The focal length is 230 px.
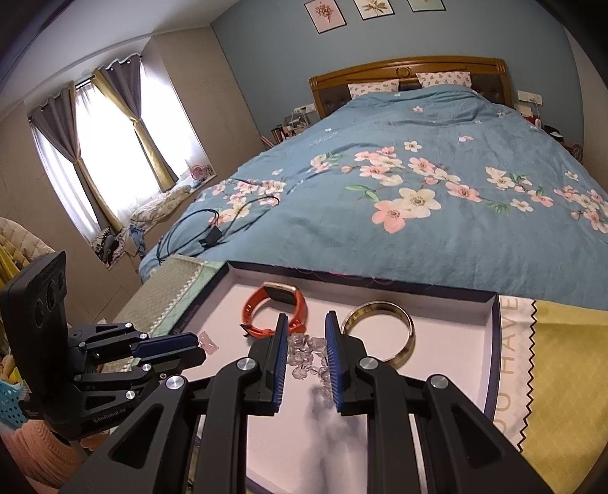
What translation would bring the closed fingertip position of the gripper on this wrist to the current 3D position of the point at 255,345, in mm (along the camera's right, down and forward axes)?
(-22, -1, -36)

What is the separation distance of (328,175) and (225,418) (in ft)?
1.875

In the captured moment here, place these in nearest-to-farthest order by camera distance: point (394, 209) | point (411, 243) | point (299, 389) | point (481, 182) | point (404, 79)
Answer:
point (299, 389) < point (411, 243) < point (394, 209) < point (481, 182) < point (404, 79)

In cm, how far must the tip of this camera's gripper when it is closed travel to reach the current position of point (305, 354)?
1.7

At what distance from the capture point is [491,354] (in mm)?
117

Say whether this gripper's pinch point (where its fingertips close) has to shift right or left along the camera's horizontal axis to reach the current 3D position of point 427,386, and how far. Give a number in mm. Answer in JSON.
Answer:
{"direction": "right", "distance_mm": 41}

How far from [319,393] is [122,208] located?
2528 millimetres

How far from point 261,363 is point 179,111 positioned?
102.73 inches

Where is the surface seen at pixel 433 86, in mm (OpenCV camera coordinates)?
(911, -1258, 1117)

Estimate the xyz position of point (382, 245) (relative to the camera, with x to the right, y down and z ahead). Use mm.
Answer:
(123, -28, 361)

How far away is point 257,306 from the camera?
253mm

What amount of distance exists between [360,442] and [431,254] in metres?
0.282

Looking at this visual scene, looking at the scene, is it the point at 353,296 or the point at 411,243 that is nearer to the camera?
the point at 353,296

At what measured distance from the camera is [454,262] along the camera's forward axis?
0.972ft

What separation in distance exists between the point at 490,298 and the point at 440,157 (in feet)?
2.003

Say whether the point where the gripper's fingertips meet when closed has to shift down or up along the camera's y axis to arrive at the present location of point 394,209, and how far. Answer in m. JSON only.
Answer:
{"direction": "up", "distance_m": 0.134}

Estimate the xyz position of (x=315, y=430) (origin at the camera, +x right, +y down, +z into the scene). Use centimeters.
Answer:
(0.7, 12.2, 13.9)

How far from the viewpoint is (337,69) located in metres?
1.582

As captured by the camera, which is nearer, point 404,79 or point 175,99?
point 404,79

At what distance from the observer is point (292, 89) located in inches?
76.47

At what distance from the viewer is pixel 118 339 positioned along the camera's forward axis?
0.144 metres

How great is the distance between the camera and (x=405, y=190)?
431 mm

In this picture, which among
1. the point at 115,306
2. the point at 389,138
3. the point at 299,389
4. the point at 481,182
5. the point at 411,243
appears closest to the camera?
the point at 299,389

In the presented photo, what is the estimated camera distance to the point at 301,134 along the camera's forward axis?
4.457ft

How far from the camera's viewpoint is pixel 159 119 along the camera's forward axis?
178.0 cm

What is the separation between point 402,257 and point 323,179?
0.997ft

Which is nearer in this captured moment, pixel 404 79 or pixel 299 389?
pixel 299 389
